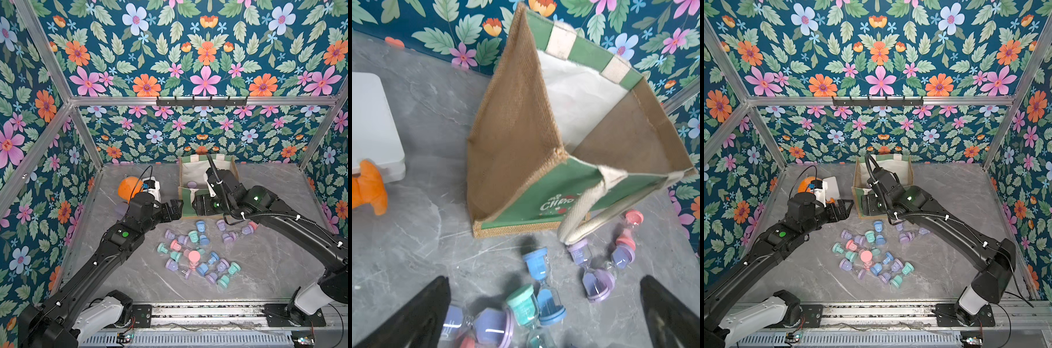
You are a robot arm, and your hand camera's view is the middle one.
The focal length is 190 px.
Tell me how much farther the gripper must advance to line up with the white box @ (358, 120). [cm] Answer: 18.6 cm.
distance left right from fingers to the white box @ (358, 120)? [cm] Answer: Left by 24.0 cm.
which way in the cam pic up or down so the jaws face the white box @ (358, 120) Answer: Up.
